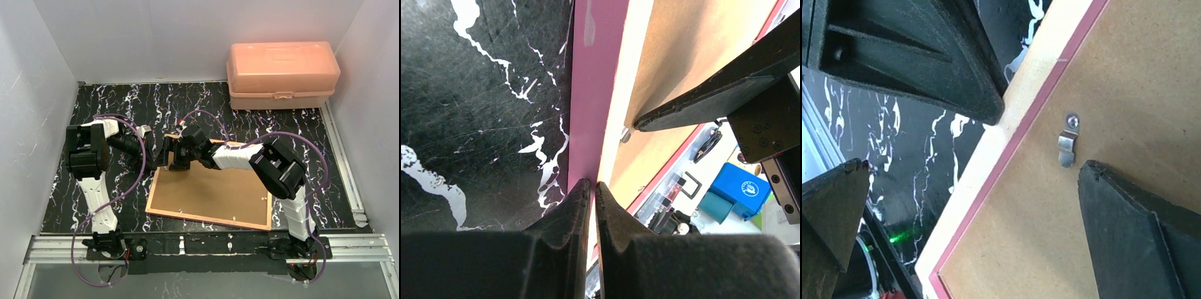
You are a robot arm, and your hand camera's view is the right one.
The depth of the small metal clip at x=1066, y=141 is 162 millimeters.
The lateral offset of the small metal clip at x=1066, y=141 from the gripper fingertips is 40 millimeters to the right.
